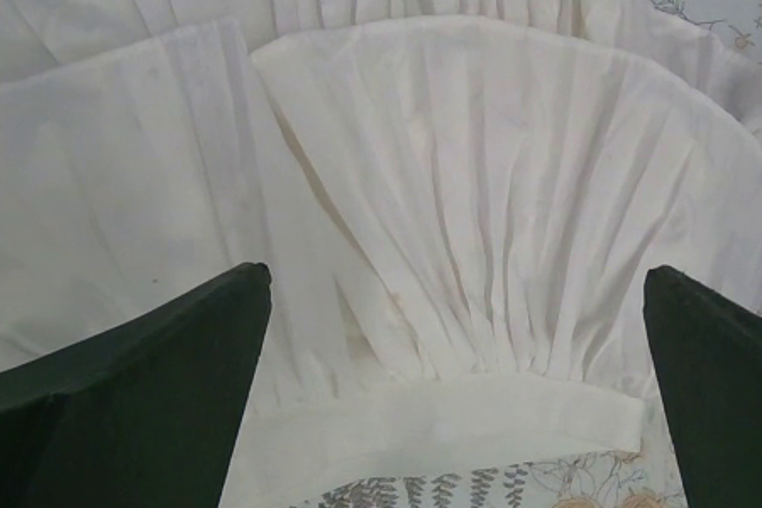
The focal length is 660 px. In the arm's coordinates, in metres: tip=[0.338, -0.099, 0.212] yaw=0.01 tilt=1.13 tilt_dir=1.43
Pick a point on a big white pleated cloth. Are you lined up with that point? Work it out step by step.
Big white pleated cloth: at (459, 180)
Where the gripper would land if lowered straight down: (352, 311)
Offset right in the picture ~ 0.051 m
Offset up in the picture ~ 0.066 m
Picture right, in the arm's axes = (cos(yaw), sin(yaw)) = (cos(0.01), sin(0.01)) = (1.000, 0.010)
Picture up, in the arm's axes = (-sin(yaw), cos(yaw)) = (-0.010, 1.000)
Move = offset right * picture right + offset up * picture up = 0.051 * (1.000, 0.010) + 0.066 * (-0.010, 1.000) = (0.050, 0.067) m
Target = tip + move = (0.338, -0.099) + (0.050, 0.067) = (0.388, -0.032) m
Length of the move = sqrt(0.050**2 + 0.067**2) = 0.084 m
Lined up (within 0.02 m)? 0.084 >= 0.02, so no
